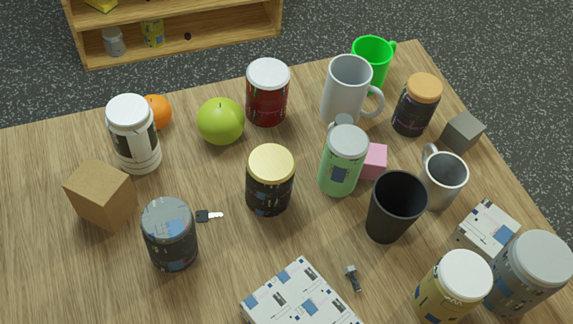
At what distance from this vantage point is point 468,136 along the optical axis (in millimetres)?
890

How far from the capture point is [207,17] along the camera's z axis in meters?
2.077

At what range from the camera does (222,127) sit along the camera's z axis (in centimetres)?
84.1

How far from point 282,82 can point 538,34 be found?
1.795 metres

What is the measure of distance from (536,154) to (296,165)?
50.81 inches

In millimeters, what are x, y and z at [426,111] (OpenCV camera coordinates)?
(238, -86, 873)

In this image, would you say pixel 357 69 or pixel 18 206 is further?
pixel 357 69

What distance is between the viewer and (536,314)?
771mm

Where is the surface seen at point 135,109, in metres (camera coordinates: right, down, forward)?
(-0.223, -0.078, 0.758)

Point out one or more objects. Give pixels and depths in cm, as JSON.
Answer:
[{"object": "jar", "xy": [133, 133], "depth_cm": 75.6}, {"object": "mug", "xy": [444, 174], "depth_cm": 87.0}, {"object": "block", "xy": [462, 132], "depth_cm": 89.3}]

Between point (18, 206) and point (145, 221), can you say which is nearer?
point (145, 221)

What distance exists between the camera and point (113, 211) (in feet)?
2.452

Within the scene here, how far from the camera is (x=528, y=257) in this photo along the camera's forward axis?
668mm

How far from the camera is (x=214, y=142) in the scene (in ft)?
2.834

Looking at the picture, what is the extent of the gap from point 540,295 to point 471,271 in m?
0.104

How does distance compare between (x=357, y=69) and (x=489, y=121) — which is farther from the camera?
(x=489, y=121)

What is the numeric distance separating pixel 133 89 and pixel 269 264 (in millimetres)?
1265

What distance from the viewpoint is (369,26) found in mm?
2145
